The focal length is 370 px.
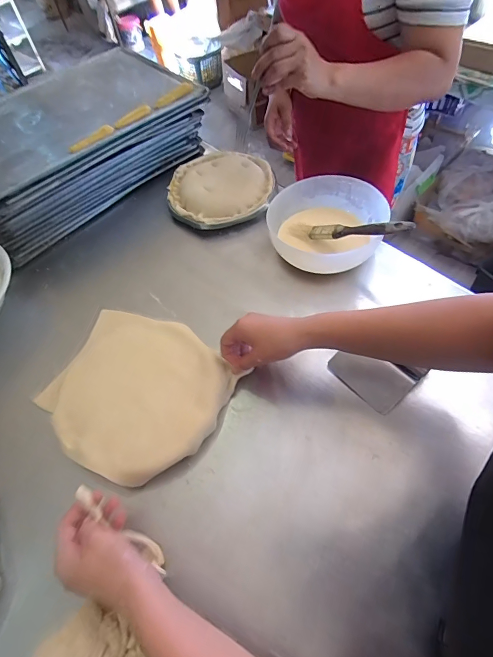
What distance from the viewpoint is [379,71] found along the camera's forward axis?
60.5 cm

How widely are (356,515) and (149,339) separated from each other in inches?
13.17

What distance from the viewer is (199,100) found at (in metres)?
0.71

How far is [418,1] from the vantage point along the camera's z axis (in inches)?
23.28

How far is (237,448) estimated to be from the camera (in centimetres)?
45.0

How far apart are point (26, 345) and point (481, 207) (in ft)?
5.68

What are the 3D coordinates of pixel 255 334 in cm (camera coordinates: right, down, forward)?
(1.1, 0.7, 43.1)

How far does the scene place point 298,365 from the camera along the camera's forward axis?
51.0 centimetres

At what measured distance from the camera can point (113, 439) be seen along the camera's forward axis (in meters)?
0.43

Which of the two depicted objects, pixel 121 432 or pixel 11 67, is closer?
pixel 121 432

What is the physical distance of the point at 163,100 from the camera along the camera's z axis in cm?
71.3

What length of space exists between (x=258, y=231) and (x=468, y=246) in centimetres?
135.7

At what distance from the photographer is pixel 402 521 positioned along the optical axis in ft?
1.29

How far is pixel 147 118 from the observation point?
677mm

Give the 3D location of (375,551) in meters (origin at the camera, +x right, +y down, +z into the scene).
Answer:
(0.136, 0.235, 0.385)

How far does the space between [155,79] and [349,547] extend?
2.983 ft

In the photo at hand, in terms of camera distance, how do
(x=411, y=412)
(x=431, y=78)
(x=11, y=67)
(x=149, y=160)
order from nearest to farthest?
(x=411, y=412), (x=431, y=78), (x=149, y=160), (x=11, y=67)

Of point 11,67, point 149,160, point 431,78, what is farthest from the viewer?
point 11,67

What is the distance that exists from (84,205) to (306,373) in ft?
1.74

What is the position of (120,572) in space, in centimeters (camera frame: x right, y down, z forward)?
(-10.9, 21.0, 31.6)

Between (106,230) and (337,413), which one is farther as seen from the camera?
(106,230)

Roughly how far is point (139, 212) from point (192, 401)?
17.64 inches

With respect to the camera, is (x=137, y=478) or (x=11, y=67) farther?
(x=11, y=67)
